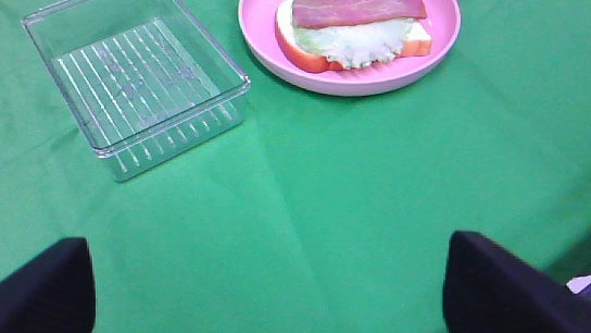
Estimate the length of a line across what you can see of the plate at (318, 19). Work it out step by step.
Real size ≈ 20.7 cm
Endpoints: (239, 19), (460, 19)
Apparent size = 460 - 239 = 221 px
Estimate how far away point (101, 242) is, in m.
0.396
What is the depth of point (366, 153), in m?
0.442
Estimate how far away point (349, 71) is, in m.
0.488
